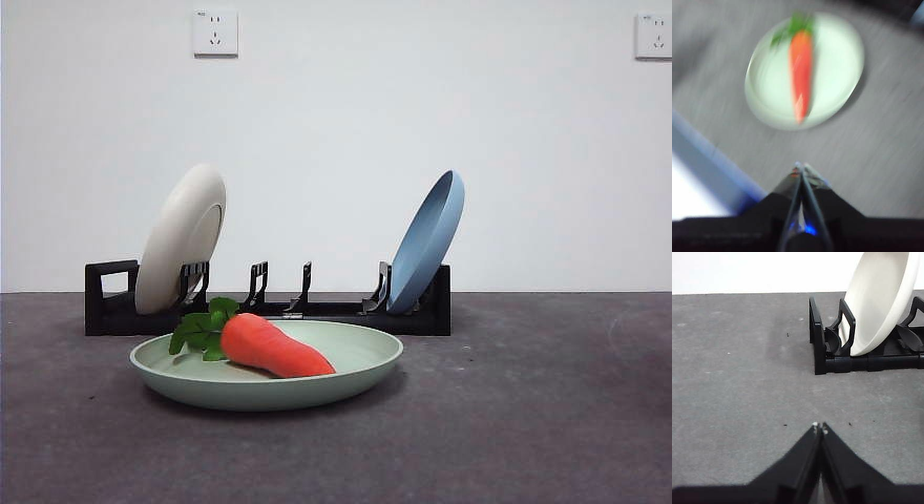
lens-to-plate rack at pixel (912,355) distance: 40.0 cm
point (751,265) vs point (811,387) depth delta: 33.7 cm
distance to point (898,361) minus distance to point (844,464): 30.9 cm
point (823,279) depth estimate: 73.8 cm
